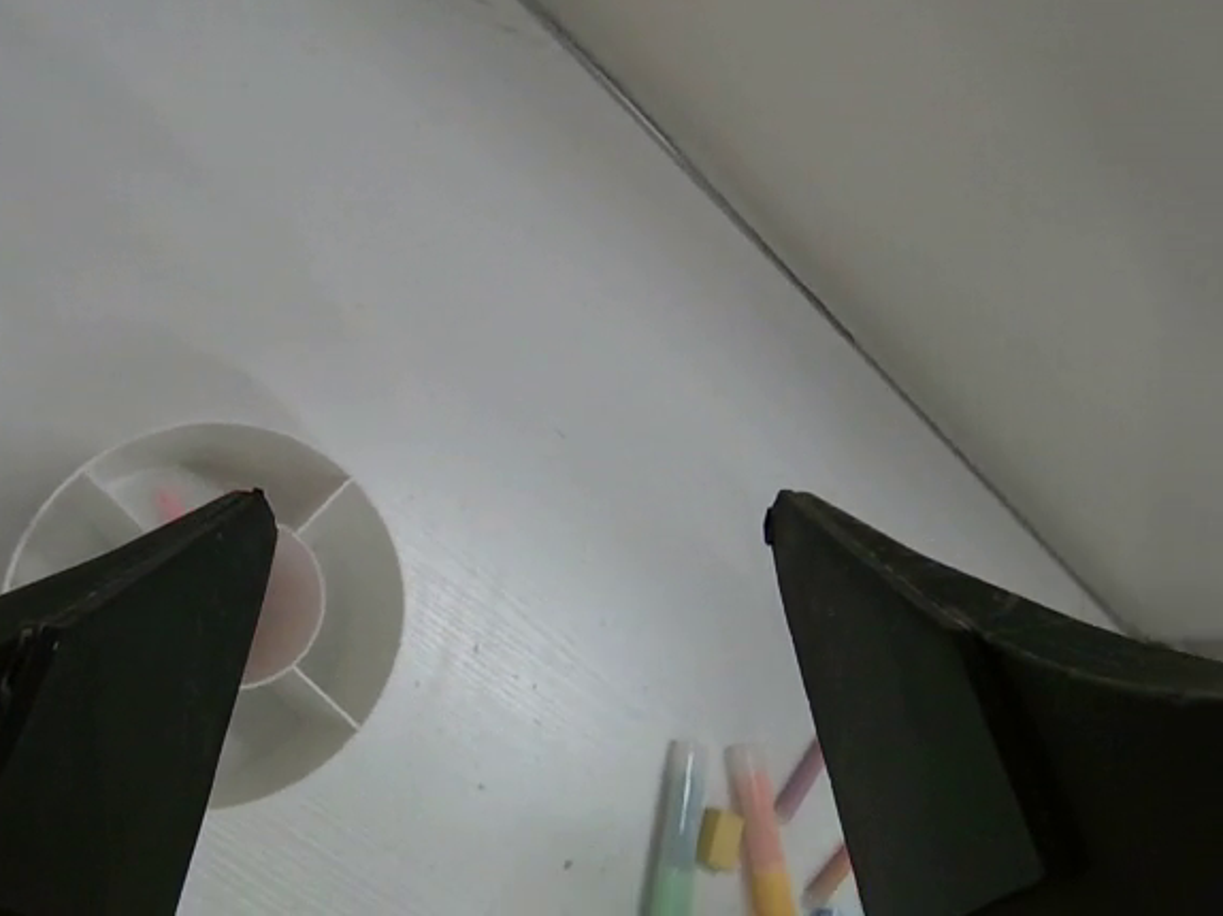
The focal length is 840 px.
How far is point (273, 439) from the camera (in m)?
0.343
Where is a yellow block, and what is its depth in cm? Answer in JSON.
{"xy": [721, 831], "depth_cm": 51.1}
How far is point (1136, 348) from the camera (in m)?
0.641
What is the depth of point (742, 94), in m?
0.631
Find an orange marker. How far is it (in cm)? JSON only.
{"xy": [753, 789], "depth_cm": 53.7}
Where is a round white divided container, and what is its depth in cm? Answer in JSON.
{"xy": [280, 712], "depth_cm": 33.4}
